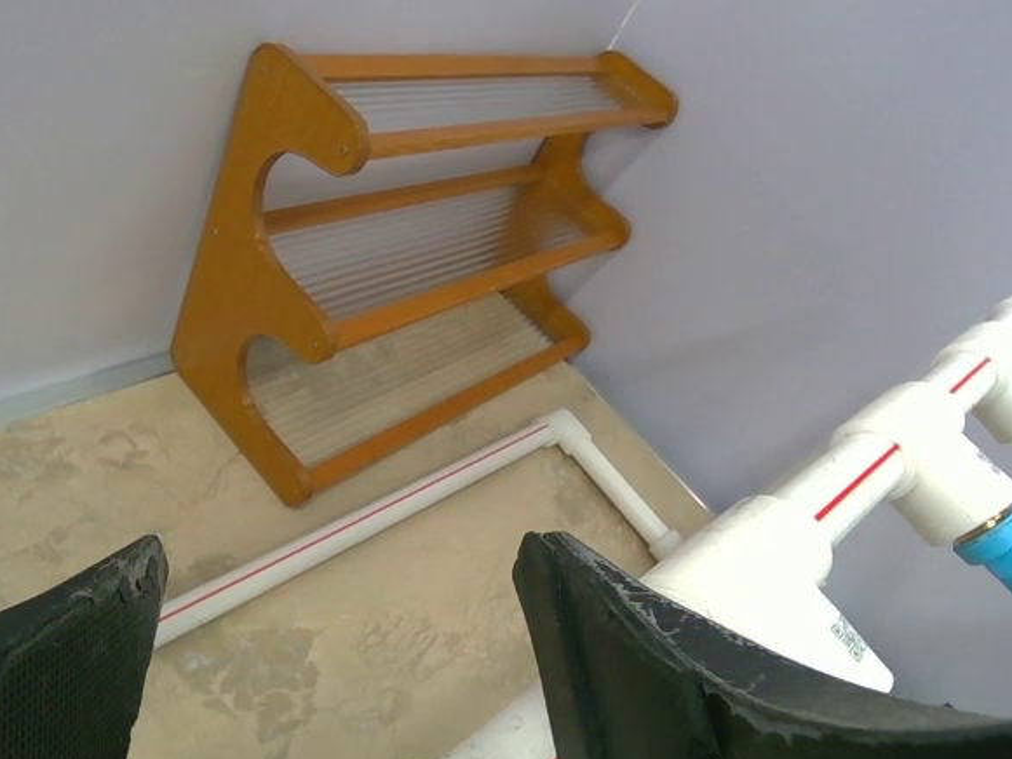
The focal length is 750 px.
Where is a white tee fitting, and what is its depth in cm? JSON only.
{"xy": [953, 491], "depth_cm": 27.8}
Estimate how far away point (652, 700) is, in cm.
9.3
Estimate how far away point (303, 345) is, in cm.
54.6
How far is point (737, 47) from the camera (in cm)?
72.6
